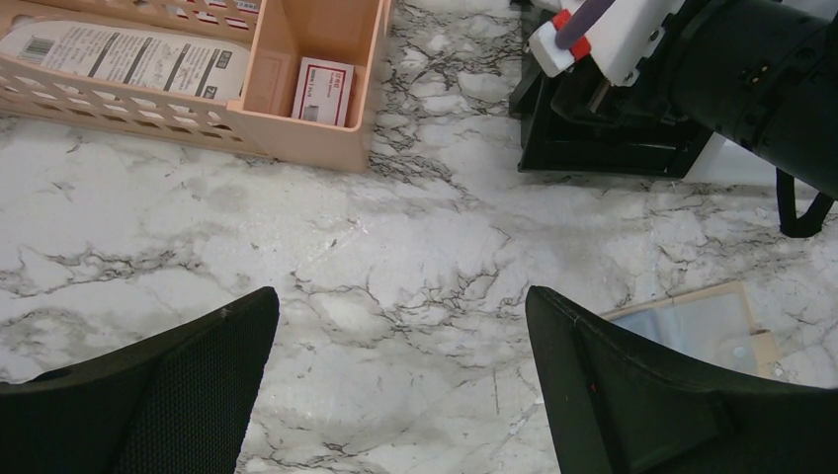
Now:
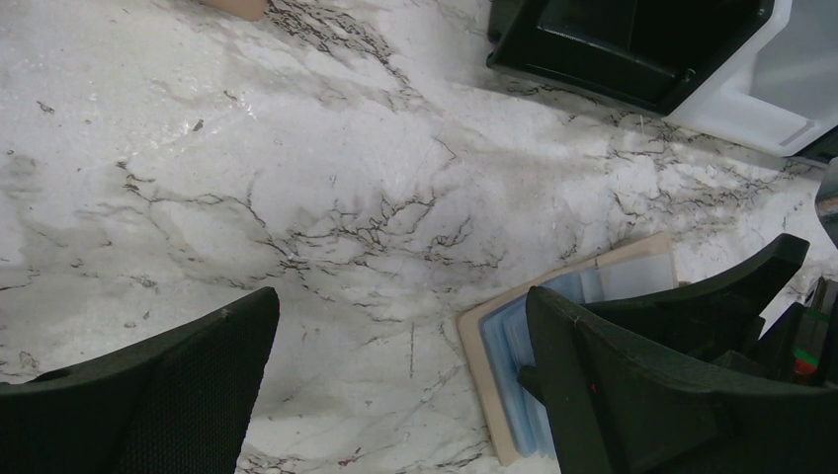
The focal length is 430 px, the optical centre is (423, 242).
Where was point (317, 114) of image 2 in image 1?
[406, 223]
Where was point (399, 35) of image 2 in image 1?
[456, 161]
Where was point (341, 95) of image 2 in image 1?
[421, 208]
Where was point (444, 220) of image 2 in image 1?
[508, 286]
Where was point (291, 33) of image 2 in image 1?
[384, 175]
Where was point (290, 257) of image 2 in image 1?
[397, 323]
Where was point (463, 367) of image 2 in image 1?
[542, 405]
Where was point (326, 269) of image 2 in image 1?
[423, 330]
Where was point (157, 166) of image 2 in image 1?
[312, 271]
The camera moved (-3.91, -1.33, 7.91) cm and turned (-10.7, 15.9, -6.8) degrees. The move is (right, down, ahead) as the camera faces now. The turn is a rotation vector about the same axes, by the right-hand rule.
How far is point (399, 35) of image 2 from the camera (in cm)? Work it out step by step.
Same point in image 1: (456, 161)
Lens distortion: small
Corrected for the turn = (456, 161) rotated by (10.7, -15.9, 6.8) degrees = (349, 69)
Parallax in x = 349 − 399 = -50 px
Pixels from centre = 349 − 423 = -74 px
Depth = (focal length × move right − pixels from centre × move ahead) / parallax = (430 × (-3.91) − (-74) × 7.91) / (-50) = (-1681.3 − (-585.34)) / (-50) = -1095.96 / (-50) = 21.9 cm
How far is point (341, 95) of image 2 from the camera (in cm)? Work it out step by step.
Same point in image 1: (421, 208)
Lens distortion: small
Corrected for the turn = (421, 208) rotated by (10.7, -15.9, 6.8) degrees = (306, 114)
Parallax in x = 306 − 341 = -35 px
Pixels from centre = 306 − 423 = -117 px
Depth = (focal length × move right − pixels from centre × move ahead) / parallax = (430 × (-3.91) − (-117) × 7.91) / (-35) = (-1681.3 − (-925.47)) / (-35) = -755.83 / (-35) = 21.6 cm
